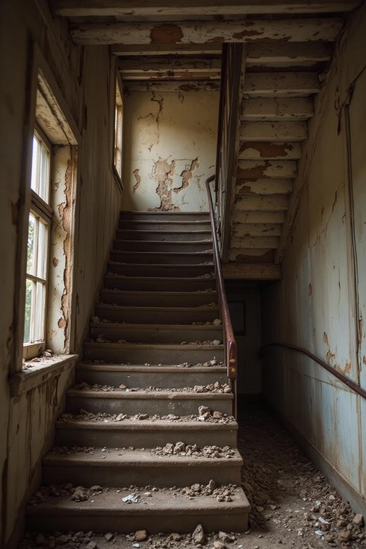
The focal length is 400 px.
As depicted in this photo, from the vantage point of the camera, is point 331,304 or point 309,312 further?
point 309,312

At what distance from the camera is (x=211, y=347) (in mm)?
3594

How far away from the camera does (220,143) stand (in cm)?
474

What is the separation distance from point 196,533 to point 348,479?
1.15 meters

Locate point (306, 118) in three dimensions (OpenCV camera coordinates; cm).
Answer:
(109, -139, 354)

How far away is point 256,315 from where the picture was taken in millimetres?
6531

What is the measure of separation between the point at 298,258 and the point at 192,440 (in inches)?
87.1

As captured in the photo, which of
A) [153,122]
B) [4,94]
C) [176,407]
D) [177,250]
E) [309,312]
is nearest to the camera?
[4,94]

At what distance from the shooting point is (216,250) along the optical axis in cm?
443

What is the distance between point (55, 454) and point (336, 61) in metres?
3.45

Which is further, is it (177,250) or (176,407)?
(177,250)

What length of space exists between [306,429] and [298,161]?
2.61m

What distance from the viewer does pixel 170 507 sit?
2.38 metres

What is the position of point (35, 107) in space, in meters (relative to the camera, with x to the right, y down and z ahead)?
(-0.81, -0.91, 2.18)

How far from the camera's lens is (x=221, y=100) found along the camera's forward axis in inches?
173

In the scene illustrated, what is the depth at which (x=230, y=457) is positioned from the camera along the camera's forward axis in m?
2.68

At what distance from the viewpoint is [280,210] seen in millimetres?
4352

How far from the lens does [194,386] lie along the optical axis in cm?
331

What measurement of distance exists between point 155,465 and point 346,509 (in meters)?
1.29

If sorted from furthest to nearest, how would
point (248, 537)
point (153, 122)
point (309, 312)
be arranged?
point (153, 122)
point (309, 312)
point (248, 537)

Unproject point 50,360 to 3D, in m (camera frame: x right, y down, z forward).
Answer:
(-0.90, 0.59, 2.71)

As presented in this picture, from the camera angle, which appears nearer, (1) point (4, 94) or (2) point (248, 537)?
(1) point (4, 94)

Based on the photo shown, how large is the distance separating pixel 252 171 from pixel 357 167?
1.44 m
